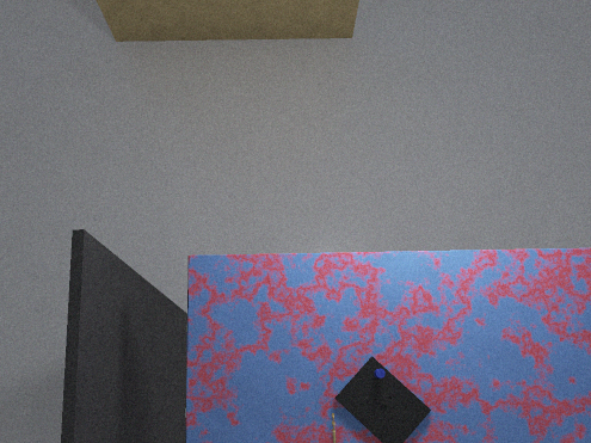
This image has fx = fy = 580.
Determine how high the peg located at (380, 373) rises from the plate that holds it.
1.0 inches
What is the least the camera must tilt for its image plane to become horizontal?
17 degrees
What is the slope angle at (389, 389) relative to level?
0 degrees
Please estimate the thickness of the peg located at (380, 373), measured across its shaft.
0.7 inches
